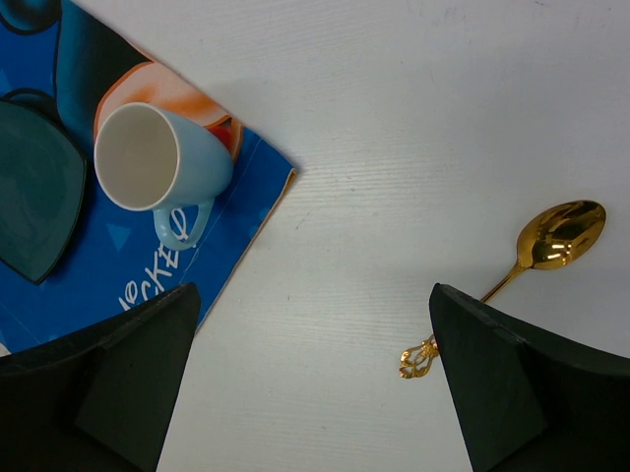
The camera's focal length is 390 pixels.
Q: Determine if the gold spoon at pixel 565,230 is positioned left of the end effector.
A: no
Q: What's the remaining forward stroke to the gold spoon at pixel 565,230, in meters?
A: 0.103 meters
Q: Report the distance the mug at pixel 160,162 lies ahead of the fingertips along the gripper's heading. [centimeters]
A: 18.8 centimeters
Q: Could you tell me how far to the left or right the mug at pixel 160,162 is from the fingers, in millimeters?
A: left by 134 millimeters
